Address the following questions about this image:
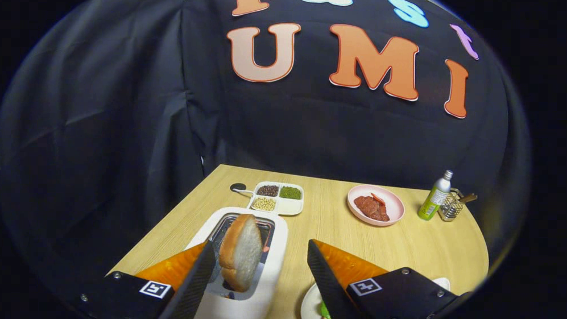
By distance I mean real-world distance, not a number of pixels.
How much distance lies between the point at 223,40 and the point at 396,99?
779mm

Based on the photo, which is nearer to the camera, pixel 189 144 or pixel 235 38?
pixel 235 38

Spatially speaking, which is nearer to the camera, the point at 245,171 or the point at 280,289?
the point at 280,289

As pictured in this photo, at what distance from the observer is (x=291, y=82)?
0.684 metres

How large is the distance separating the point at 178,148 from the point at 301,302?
2.803 ft

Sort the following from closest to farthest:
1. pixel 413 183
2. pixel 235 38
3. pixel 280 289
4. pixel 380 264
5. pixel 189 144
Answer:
pixel 280 289, pixel 380 264, pixel 235 38, pixel 413 183, pixel 189 144

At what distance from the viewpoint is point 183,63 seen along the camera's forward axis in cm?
67.5

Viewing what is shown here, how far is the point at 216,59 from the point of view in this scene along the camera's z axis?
2.316 ft

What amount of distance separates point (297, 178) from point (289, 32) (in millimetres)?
670

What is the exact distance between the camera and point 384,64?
0.538 meters

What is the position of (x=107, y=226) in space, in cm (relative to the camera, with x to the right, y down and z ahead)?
(-73.0, 31.8, 46.5)

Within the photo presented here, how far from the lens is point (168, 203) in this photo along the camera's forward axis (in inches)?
30.74

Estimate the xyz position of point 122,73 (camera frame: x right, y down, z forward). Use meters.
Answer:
(-0.576, -0.390, 0.418)

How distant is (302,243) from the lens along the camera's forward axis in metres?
0.399

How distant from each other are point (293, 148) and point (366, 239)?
0.526 metres

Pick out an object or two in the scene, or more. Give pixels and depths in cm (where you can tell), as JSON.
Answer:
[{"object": "small light-wood worktop", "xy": [347, 240], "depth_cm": 41.0}, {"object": "white toaster", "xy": [274, 263], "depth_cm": 18.0}, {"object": "green bottle", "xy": [435, 196]}]

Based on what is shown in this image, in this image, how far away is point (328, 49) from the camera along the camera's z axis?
0.571m

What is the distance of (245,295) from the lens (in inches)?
5.30
